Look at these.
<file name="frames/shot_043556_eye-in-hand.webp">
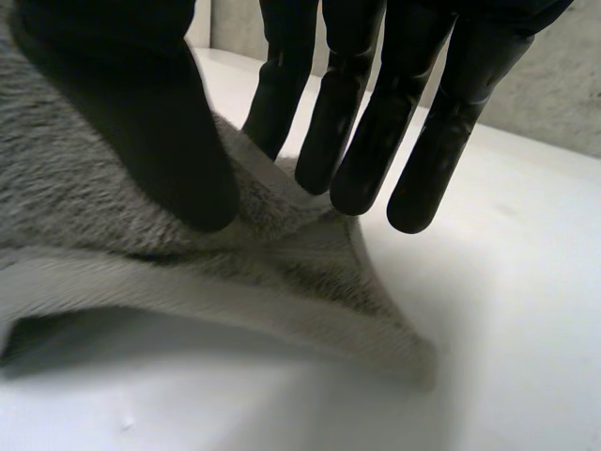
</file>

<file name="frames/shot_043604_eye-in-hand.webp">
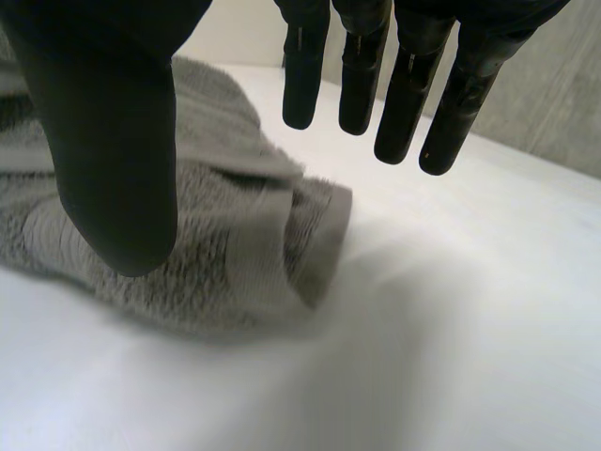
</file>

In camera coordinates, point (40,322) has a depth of 13.5 cm.
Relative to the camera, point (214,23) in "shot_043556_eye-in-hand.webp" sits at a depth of 87.9 cm.
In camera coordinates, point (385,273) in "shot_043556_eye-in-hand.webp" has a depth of 19.3 cm.
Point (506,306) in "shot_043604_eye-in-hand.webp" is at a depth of 20.3 cm.
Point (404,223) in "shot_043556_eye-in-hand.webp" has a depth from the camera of 13.1 cm.
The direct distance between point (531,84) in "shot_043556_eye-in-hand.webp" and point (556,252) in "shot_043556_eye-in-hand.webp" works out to 40.1 cm.
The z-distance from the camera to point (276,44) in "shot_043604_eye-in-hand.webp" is 84.2 cm.
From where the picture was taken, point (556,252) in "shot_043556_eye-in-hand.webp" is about 24.0 cm away.
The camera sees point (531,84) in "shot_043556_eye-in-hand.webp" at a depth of 53.0 cm.
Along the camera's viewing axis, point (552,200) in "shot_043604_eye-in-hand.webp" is 39.0 cm out.
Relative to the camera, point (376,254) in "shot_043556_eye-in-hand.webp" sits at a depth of 20.6 cm.
